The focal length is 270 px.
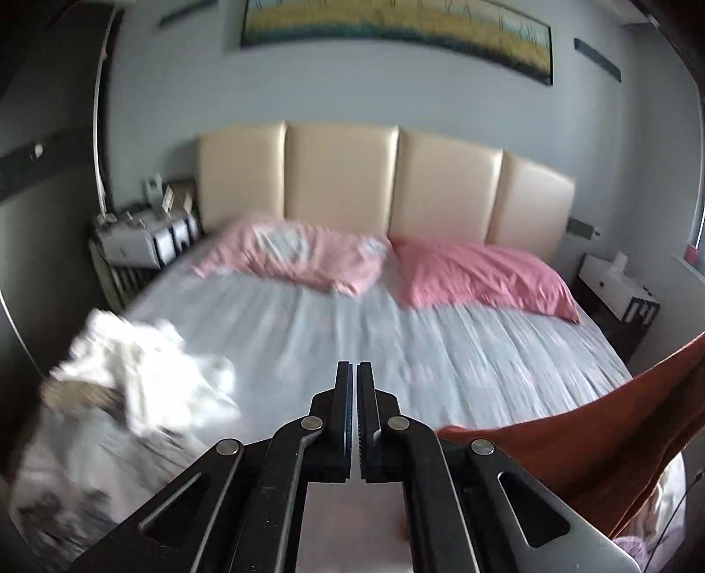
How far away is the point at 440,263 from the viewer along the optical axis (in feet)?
2.90

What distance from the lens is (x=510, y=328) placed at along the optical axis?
74.7cm

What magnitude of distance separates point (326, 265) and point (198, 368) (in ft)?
1.74

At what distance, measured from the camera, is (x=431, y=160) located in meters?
0.96

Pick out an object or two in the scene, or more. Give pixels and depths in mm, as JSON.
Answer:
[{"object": "crumpled white garment", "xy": [146, 375], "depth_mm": 371}, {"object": "cream headboard", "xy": [388, 185], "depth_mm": 1042}, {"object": "pale grey-blue sheet", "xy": [396, 344], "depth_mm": 669}]

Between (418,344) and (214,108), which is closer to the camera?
(418,344)

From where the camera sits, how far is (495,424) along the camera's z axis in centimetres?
47.3

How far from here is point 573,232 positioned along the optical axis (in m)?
1.12

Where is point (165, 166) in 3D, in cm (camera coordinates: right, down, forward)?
(-98.2, -70.5, 106.1)

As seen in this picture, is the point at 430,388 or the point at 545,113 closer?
the point at 430,388

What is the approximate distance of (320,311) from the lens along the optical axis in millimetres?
757

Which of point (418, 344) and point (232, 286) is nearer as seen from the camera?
point (418, 344)

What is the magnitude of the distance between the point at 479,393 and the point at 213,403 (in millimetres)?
557

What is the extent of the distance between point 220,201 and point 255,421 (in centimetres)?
103.3

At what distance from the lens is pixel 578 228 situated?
110.7cm

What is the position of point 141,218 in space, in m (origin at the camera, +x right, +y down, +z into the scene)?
(-1.044, -0.407, 1.016)

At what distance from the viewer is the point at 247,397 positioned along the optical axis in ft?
1.65

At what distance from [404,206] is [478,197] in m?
0.33
